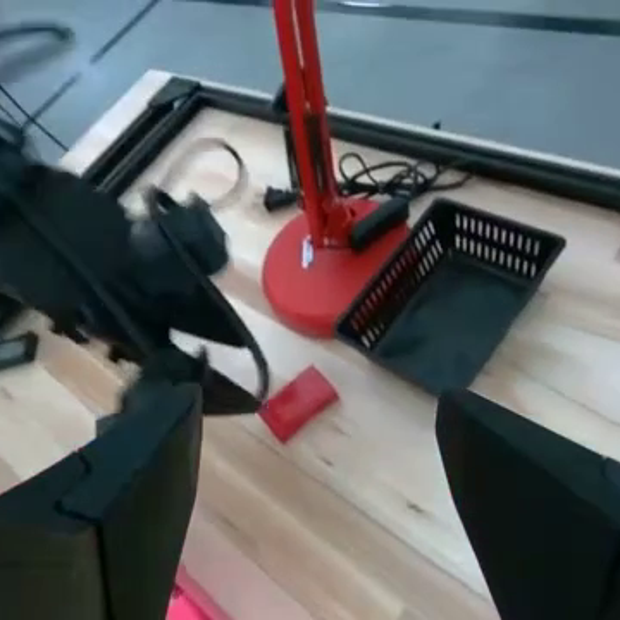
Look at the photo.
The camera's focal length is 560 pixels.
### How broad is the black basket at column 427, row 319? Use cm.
11.0cm.

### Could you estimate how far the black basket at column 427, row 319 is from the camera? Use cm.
47.6cm.

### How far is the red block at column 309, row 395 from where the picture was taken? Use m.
0.462m.

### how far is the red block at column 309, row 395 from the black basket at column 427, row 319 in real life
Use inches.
4.7in.

